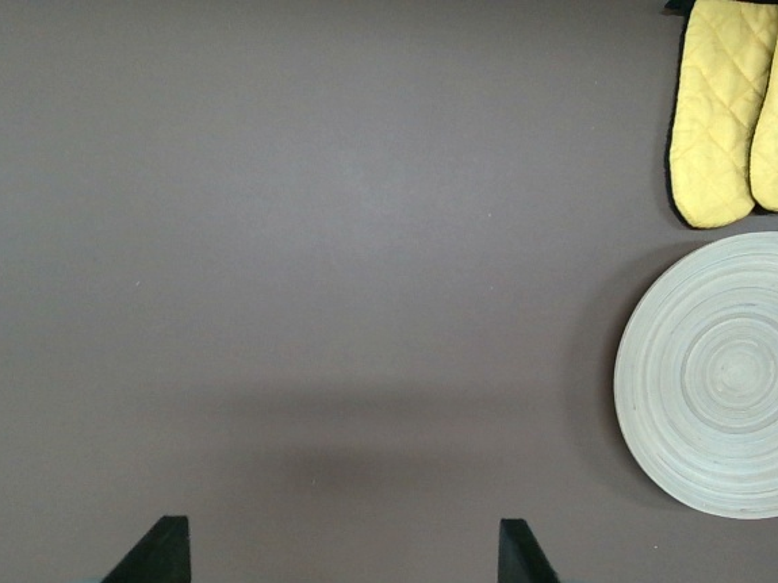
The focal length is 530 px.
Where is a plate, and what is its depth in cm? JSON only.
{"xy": [711, 375], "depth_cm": 54.9}
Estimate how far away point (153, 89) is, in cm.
52.8
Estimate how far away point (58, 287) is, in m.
0.545
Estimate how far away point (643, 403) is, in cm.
54.5
